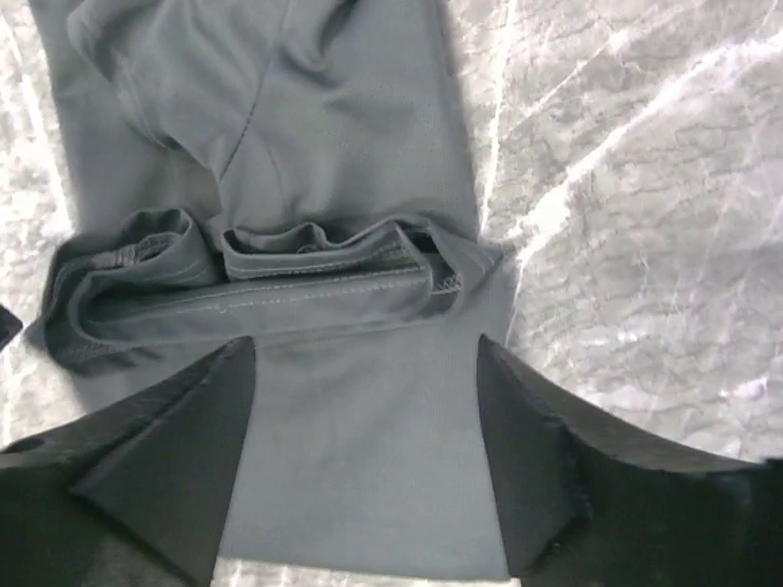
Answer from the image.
- Locate a dark grey t-shirt with one point. It may not be in the frame, in which case answer 'n/a'.
- (344, 138)
